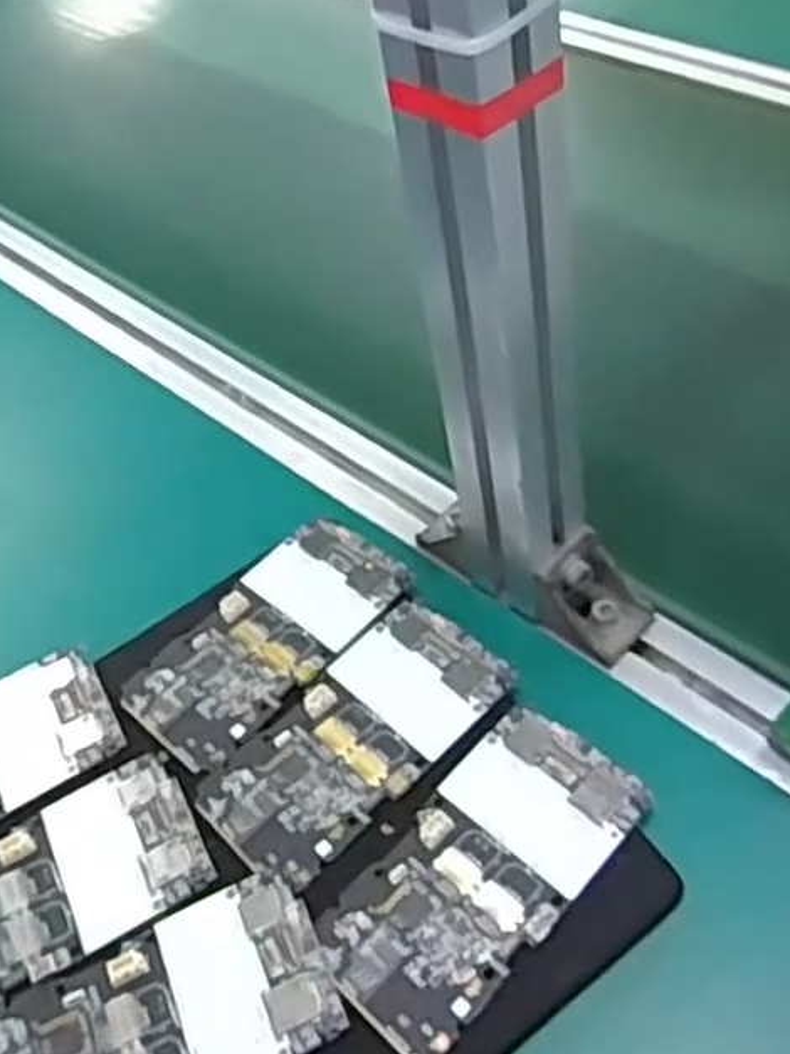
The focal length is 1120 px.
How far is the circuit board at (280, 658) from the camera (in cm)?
50.6
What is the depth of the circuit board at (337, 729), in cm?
46.5
